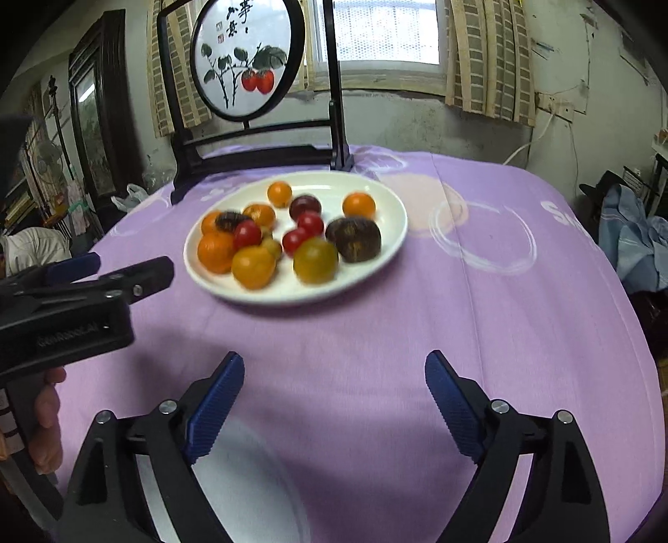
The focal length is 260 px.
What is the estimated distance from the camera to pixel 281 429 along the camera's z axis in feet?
0.495

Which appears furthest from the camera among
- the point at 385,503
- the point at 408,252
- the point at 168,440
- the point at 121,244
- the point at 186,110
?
the point at 186,110

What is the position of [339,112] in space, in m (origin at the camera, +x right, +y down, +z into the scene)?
(0.006, -0.268, 0.337)

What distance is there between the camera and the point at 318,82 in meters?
0.781

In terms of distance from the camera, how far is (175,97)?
13.46 inches

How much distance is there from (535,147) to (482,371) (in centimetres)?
107.0

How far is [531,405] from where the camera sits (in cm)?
13.4

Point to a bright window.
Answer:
(384, 32)

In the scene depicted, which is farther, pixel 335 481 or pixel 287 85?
pixel 287 85

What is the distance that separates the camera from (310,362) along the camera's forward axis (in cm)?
18.7

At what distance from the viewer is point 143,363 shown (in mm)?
186

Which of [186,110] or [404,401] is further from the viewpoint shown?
[186,110]

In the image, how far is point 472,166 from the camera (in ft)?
1.356

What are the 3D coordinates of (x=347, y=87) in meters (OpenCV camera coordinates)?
(0.048, -0.756, 0.777)

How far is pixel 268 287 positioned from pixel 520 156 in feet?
3.541

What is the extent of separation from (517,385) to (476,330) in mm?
59

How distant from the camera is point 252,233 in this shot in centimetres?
23.8

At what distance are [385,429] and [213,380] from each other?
0.116 metres
